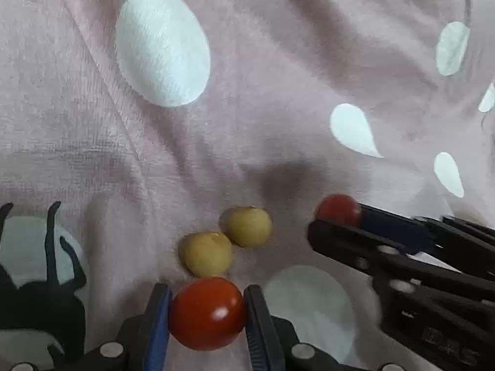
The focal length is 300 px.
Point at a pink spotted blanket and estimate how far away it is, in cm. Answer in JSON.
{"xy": [63, 118], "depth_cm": 12.0}
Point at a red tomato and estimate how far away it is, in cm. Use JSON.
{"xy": [207, 313], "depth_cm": 10.4}
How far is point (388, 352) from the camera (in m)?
0.166
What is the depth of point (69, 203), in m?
0.129
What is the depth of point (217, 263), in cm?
15.8
